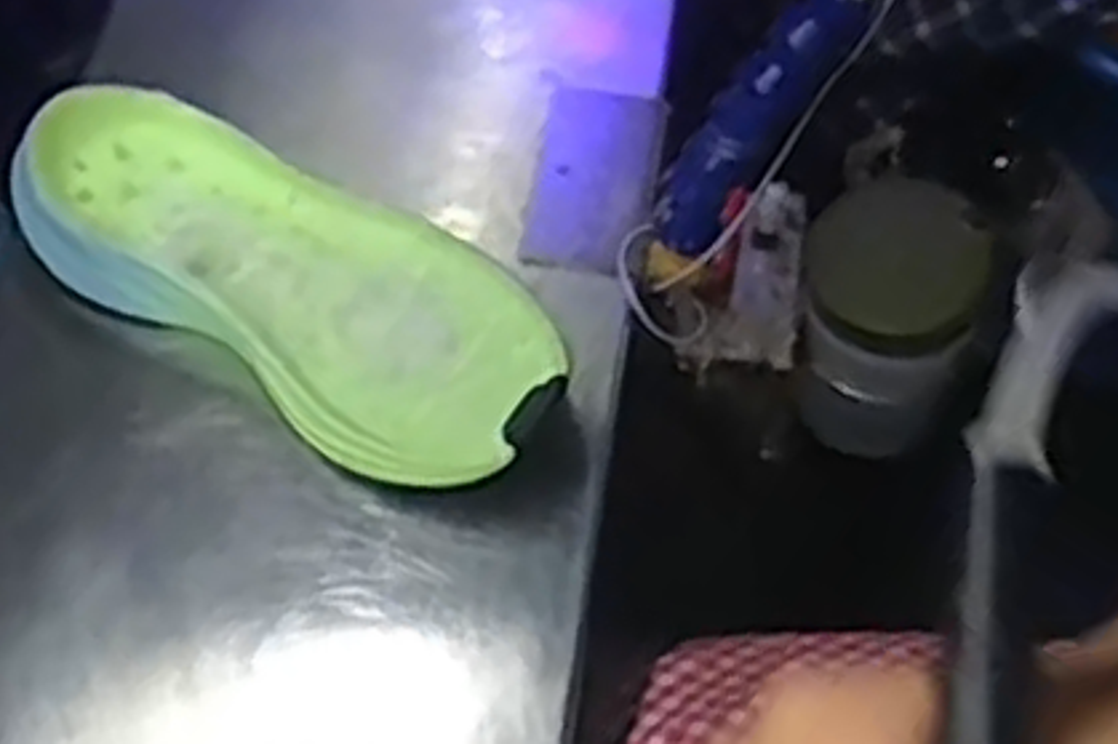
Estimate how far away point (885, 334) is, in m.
0.643
